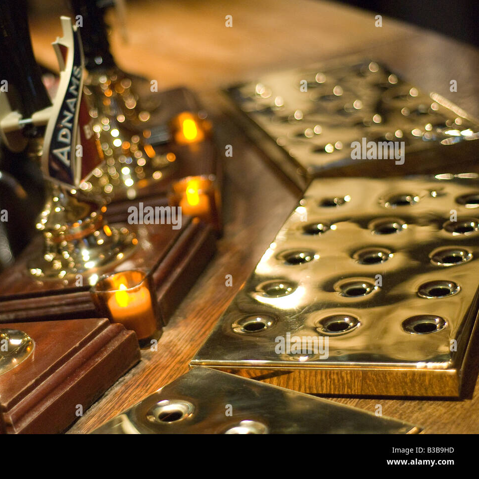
Q: Okay, the spot at pixel (360,246) versus the wooden mounting block located at (19,388): which one's closer to the camera?
A: the wooden mounting block located at (19,388)
Q: In the actual world, the wooden mounting block located at (19,388) is how far from the brass drip tray located at (243,411)? Measure in cm.
A: 19.2 centimeters
Q: which one closer to camera, the spot at pixel (445,166) or the spot at pixel (403,399)?
A: the spot at pixel (403,399)
Q: Taking 49 centimeters as the threshold, is the brass drip tray located at (243,411) beyond it from the camera? Write 1 for yes and 0 for no.
A: 1
Q: Find the distance between the spot at pixel (462,165) and the camera. Measure in cm.
A: 124.5 centimeters
Q: Estimate the true distance between the spot at pixel (360,246) and the spot at pixel (462,165). Measure in cm.
A: 25.9 centimeters
